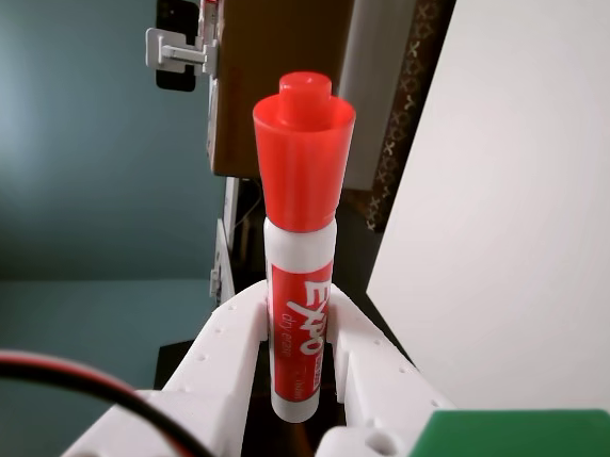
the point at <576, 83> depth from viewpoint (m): 0.246
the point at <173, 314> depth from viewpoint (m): 2.852
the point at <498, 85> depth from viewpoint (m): 0.307
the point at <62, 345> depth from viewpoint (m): 2.430
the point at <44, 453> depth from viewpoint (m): 1.958
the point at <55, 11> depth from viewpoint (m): 2.149
